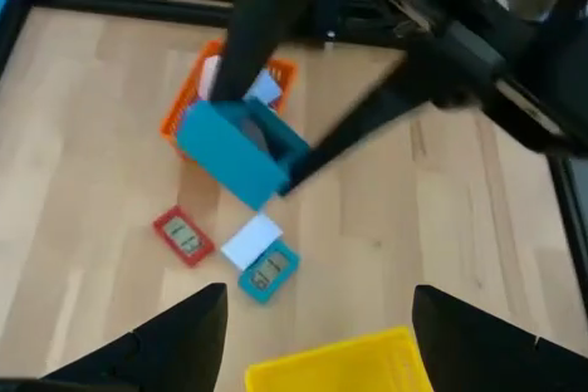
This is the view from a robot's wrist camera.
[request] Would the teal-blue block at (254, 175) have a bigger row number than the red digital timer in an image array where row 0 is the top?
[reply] no
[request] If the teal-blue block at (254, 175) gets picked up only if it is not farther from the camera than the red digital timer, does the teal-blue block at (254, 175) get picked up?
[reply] yes
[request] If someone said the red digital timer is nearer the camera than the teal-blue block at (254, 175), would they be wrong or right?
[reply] wrong
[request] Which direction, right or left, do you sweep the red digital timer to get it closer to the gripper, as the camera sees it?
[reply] right
